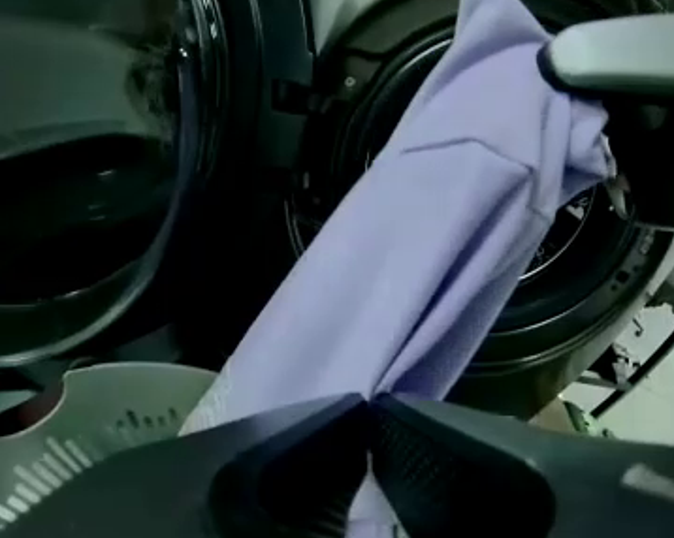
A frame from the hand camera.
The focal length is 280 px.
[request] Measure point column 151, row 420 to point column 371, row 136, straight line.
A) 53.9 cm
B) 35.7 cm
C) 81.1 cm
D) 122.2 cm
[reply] B
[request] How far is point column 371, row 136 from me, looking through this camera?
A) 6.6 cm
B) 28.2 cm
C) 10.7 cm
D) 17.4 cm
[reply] B
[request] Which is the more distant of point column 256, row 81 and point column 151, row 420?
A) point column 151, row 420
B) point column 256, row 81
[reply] A
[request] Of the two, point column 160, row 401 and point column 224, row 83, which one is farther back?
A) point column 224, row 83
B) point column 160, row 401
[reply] B
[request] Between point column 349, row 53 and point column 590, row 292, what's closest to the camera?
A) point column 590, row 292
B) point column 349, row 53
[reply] B
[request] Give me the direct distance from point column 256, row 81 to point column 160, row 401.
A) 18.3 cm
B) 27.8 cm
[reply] B
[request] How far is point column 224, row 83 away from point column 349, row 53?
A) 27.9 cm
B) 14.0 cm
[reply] B
